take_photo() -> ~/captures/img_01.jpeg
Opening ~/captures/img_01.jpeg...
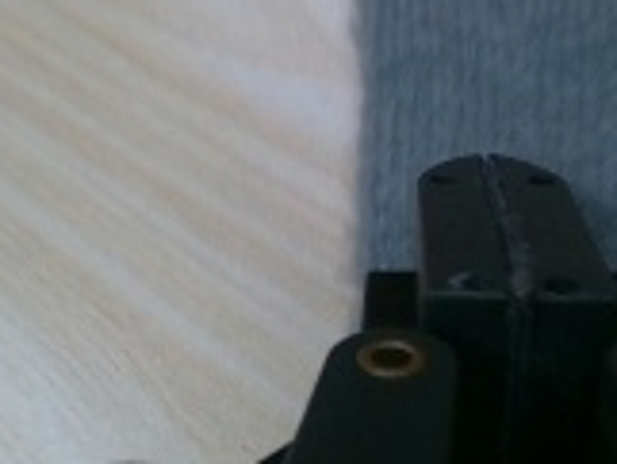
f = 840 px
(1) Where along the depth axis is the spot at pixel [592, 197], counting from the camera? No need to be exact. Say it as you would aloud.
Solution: Four inches
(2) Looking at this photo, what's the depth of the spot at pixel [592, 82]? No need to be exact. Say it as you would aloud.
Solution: Four inches
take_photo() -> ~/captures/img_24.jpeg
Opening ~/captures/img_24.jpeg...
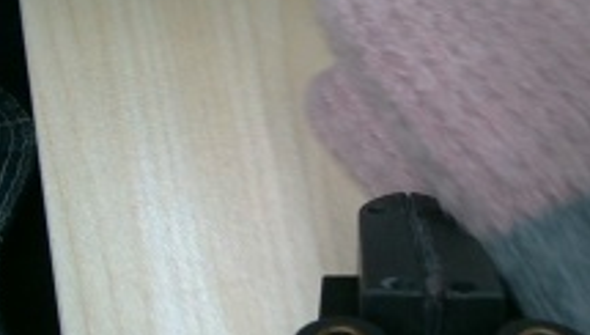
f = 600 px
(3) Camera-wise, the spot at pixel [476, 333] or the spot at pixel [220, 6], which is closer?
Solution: The spot at pixel [476, 333]
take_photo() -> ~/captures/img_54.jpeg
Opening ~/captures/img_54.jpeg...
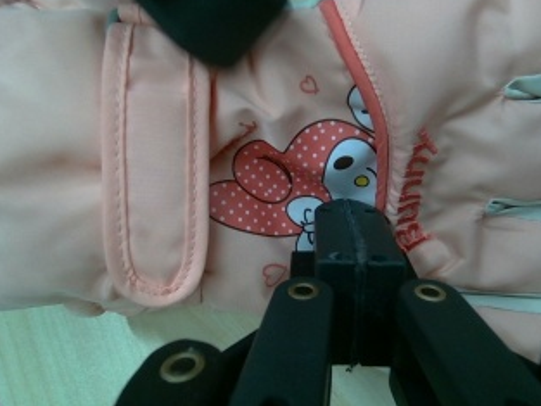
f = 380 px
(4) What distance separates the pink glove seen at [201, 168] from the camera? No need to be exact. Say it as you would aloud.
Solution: Four inches
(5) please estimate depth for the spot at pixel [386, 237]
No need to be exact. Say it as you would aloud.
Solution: Three inches
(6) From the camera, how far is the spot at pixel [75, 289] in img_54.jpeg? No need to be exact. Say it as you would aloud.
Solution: Four inches
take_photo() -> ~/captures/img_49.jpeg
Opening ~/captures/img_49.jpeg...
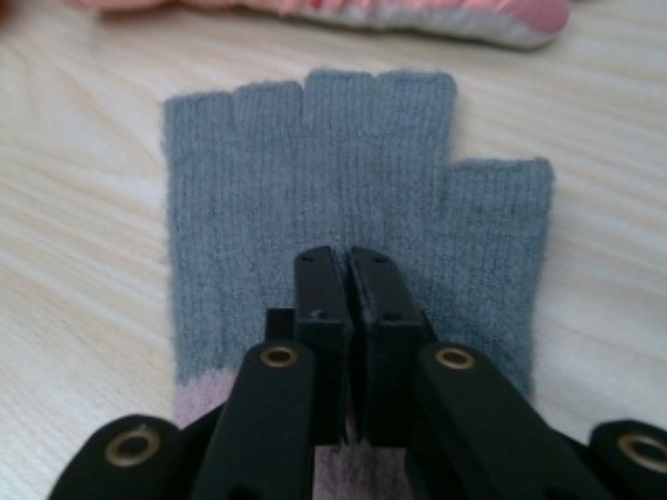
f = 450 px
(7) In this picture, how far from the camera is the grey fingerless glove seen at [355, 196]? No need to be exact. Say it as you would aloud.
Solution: Five inches
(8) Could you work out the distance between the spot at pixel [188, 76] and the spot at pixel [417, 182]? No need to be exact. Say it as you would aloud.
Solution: Four inches
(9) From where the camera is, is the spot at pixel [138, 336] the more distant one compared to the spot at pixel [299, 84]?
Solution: No
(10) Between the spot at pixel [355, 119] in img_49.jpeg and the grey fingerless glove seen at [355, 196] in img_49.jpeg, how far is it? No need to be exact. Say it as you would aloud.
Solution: One inch
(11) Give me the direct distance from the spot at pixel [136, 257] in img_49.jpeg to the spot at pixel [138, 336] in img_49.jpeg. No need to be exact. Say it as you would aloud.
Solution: One inch
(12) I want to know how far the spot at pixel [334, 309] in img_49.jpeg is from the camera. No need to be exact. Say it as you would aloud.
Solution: Three inches
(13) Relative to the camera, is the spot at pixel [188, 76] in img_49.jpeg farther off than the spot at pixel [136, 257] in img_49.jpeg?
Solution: Yes
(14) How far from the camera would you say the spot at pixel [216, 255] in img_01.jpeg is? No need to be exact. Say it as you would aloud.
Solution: Five inches
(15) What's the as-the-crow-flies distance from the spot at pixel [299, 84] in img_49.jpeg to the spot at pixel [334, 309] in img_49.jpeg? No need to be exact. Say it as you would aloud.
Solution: Four inches
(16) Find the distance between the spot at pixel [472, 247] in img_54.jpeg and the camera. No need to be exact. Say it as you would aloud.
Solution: Four inches
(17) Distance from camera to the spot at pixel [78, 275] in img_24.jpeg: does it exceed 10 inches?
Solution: No
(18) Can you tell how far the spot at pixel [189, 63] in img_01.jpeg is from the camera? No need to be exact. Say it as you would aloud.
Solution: Six inches
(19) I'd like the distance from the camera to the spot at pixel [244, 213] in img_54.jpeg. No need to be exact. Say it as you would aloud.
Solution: Four inches
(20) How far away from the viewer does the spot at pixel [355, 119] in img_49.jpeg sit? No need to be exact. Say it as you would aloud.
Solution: Six inches
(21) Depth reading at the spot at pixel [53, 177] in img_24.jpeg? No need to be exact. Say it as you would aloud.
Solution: Six inches
